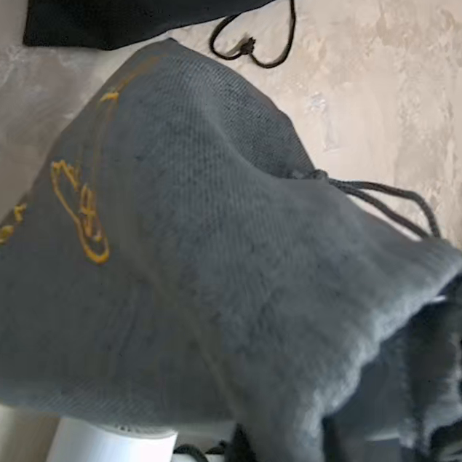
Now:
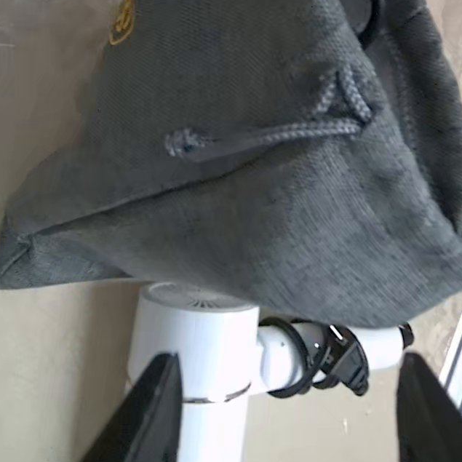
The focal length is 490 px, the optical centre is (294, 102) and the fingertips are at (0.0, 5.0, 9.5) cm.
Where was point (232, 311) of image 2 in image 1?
[150, 437]
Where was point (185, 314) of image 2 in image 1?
[104, 435]
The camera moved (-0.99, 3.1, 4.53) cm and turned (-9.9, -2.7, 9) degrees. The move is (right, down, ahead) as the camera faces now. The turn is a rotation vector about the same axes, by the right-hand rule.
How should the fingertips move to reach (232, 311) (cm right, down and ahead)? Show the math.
In image 1: (150, 437)
Lens distortion: small, but non-square pixels can throw off triangulation
Estimated depth ≈ 24.8 cm
Right of the camera ≈ -3.1 cm
Down from the camera ≈ 9.9 cm
Offset = (right, down, depth) - fingertips = (-3.1, 9.9, 24.8) - (0.0, 5.0, 9.5) = (-3.1, 4.9, 15.3) cm
Between the fingers? no
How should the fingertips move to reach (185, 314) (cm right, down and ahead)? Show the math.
In image 1: (104, 435)
Lens distortion: small, but non-square pixels can throw off triangulation
Estimated depth ≈ 24.0 cm
Right of the camera ≈ -5.3 cm
Down from the camera ≈ 9.7 cm
Offset = (right, down, depth) - fingertips = (-5.3, 9.7, 24.0) - (0.0, 5.0, 9.5) = (-5.3, 4.7, 14.5) cm
Between the fingers? no
